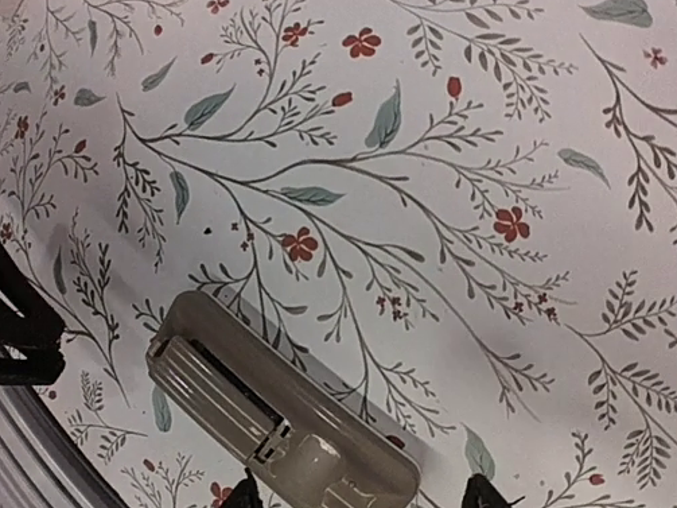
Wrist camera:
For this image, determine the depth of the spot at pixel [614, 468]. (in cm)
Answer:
14.8 cm
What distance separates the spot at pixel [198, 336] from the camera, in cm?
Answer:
18.5 cm
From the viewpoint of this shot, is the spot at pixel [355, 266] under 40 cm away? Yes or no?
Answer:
yes
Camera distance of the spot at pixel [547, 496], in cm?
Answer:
15.6 cm
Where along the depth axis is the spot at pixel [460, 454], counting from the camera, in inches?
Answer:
6.7 in
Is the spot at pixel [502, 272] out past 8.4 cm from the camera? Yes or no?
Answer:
yes
